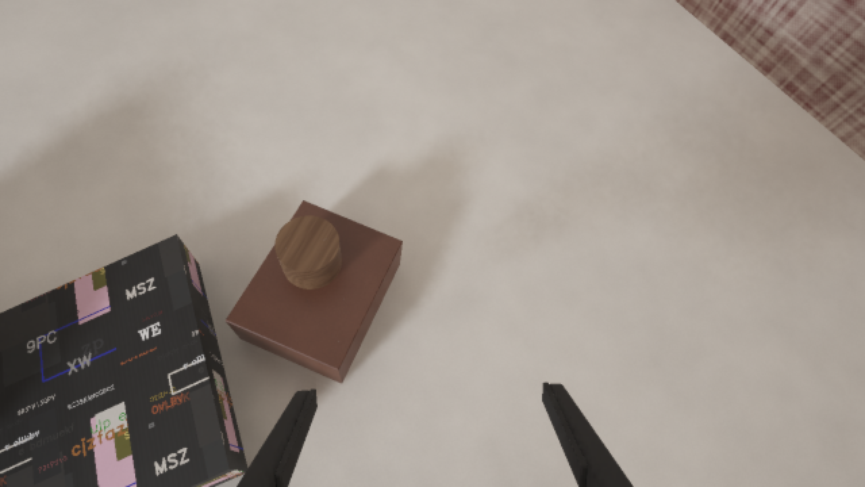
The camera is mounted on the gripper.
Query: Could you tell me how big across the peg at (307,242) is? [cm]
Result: Approx. 2.6 cm
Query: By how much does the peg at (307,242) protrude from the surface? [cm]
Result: Approx. 1.9 cm
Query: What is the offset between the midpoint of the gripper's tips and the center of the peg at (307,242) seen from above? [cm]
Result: Approx. 7.9 cm
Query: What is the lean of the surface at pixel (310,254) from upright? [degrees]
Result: Approx. 90 degrees
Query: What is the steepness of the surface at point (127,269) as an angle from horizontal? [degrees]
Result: Approx. 16 degrees
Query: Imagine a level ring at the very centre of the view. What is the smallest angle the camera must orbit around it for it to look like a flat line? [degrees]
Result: Approx. 62 degrees
